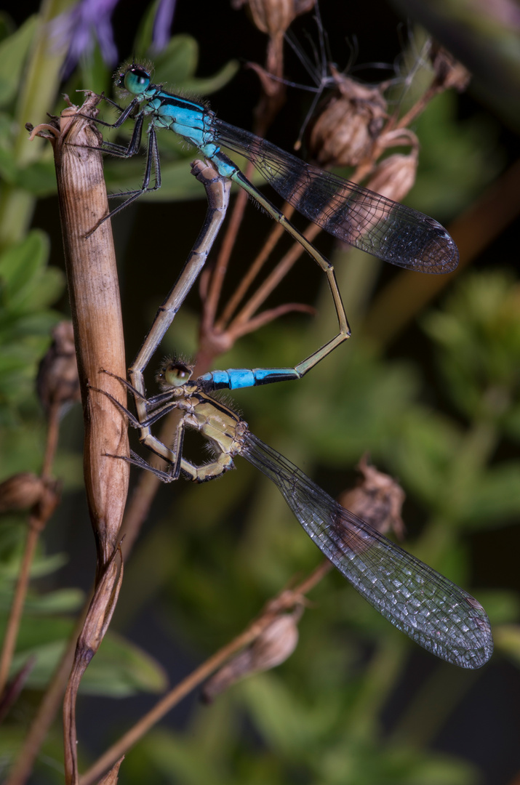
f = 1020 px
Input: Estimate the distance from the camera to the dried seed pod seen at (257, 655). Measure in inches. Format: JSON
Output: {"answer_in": 2.5}
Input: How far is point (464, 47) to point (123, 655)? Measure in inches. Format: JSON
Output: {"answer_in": 1.7}
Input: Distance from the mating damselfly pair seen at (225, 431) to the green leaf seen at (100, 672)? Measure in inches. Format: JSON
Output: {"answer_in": 0.7}
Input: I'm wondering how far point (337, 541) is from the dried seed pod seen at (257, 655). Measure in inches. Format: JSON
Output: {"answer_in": 0.3}
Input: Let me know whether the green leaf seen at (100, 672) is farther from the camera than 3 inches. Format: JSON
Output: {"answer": false}
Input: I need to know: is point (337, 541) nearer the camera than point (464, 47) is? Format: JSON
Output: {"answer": false}
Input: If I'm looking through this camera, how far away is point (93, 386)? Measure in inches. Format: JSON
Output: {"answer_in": 1.8}
